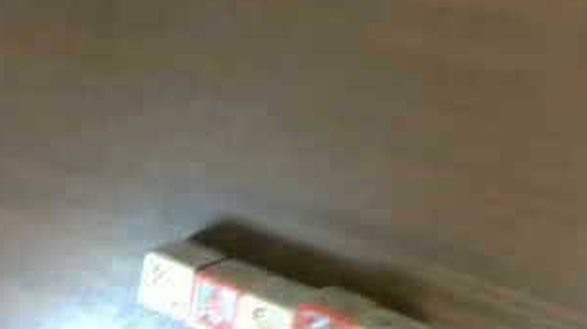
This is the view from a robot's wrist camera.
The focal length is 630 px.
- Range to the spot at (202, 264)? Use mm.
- 344 mm
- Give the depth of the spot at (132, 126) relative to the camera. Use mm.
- 389 mm
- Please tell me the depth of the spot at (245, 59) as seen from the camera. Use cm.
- 34.7 cm
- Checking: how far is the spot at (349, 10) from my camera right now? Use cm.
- 31.4 cm
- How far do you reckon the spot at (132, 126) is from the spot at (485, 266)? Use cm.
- 21.8 cm
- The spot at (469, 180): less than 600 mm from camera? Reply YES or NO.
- YES
